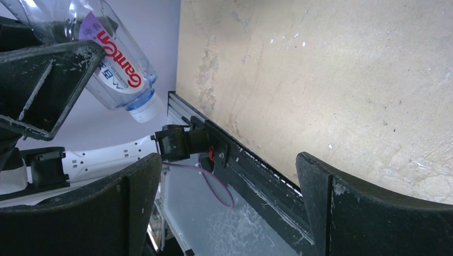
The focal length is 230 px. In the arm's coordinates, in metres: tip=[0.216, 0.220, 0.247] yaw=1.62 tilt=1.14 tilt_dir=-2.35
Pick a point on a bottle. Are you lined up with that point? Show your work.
Bottle: pixel (63, 21)
Going straight down, the gripper lands at: (388, 126)
Error right in the picture ~ -0.082 m
Error up in the picture ~ 0.091 m
Picture right, in the arm's axes = (cos(yaw), sin(yaw)) = (cos(1.62), sin(1.62)) = (-0.049, 0.999)
Picture up, in the arm's axes = (-sin(yaw), cos(yaw)) = (-0.999, -0.049)
Move = error right * picture right + error up * picture up = -0.082 * (-0.049, 0.999) + 0.091 * (-0.999, -0.049) = (-0.087, -0.086) m
New position = tip + move = (0.216, 0.220) + (-0.087, -0.086) = (0.129, 0.134) m
Distance to move = sqrt((-0.087)**2 + (-0.086)**2) = 0.122 m
Lined up (within 0.02 m)? 0.122 >= 0.02, so no
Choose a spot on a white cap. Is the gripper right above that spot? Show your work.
White cap: pixel (143, 113)
Going straight down, the gripper lands at: (388, 126)
Error right in the picture ~ -0.098 m
Error up in the picture ~ 0.023 m
Picture right, in the arm's axes = (cos(yaw), sin(yaw)) = (cos(1.62), sin(1.62)) = (-0.049, 0.999)
Picture up, in the arm's axes = (-sin(yaw), cos(yaw)) = (-0.999, -0.049)
Move = error right * picture right + error up * picture up = -0.098 * (-0.049, 0.999) + 0.023 * (-0.999, -0.049) = (-0.018, -0.099) m
New position = tip + move = (0.216, 0.220) + (-0.018, -0.099) = (0.198, 0.121) m
Distance to move = sqrt((-0.018)**2 + (-0.099)**2) = 0.101 m
Lined up (within 0.02 m)? 0.101 >= 0.02, so no
